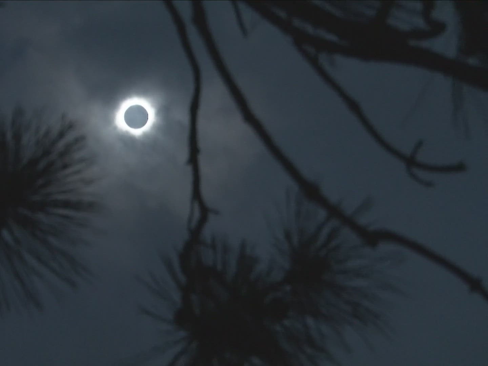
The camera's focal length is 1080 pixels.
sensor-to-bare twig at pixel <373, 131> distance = 1.71 m
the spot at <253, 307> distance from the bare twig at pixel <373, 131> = 0.44 m
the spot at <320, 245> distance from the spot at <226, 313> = 0.27 m
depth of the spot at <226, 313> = 1.98 m
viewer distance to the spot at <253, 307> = 1.98 m
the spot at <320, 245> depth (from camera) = 2.13 m
